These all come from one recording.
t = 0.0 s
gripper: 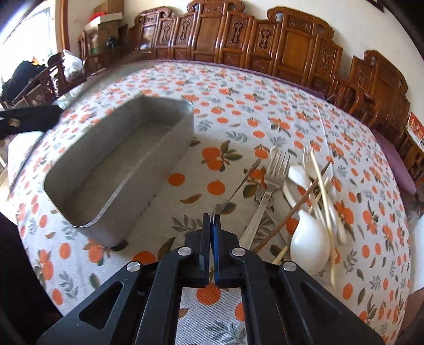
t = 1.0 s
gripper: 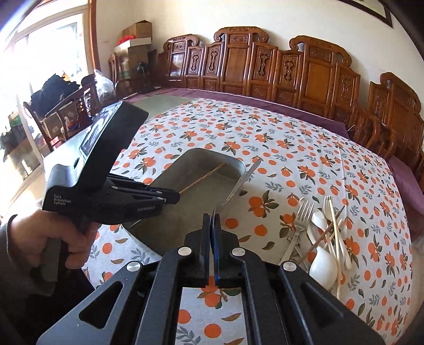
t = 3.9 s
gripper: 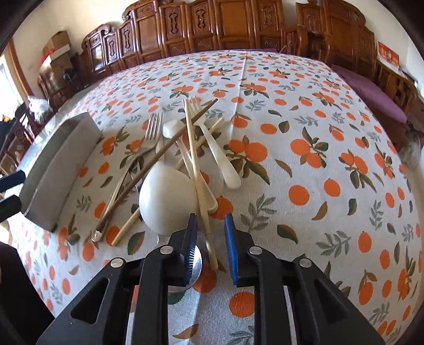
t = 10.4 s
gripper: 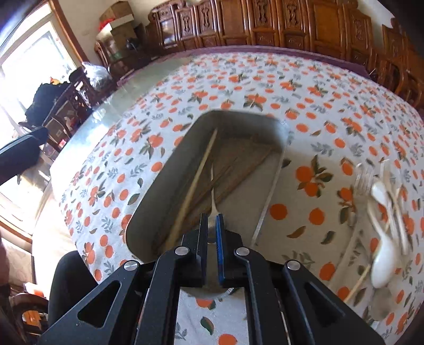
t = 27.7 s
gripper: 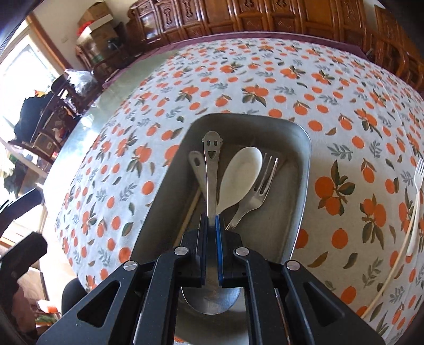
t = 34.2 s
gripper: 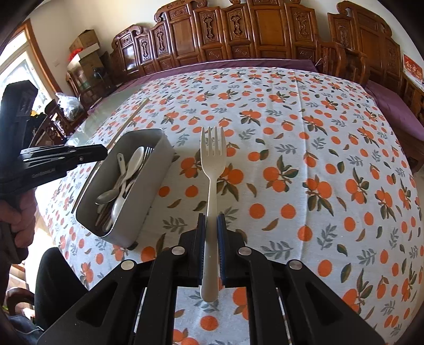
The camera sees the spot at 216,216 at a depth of 12.0 centimetres.
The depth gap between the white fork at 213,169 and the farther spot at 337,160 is 5.6 centimetres.
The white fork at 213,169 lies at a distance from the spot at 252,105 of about 26.6 centimetres.
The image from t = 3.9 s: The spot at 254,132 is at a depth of 18.5 centimetres.
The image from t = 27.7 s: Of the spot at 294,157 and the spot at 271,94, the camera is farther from the spot at 271,94.
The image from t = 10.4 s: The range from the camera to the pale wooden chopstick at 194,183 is 22.1 centimetres.
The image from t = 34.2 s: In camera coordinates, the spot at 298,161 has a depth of 23.1 centimetres.
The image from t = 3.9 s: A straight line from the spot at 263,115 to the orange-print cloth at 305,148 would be 7.6 centimetres long.
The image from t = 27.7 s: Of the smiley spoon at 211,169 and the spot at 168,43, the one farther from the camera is the spot at 168,43.
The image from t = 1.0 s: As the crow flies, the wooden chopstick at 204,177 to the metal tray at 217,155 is 5.4 centimetres.
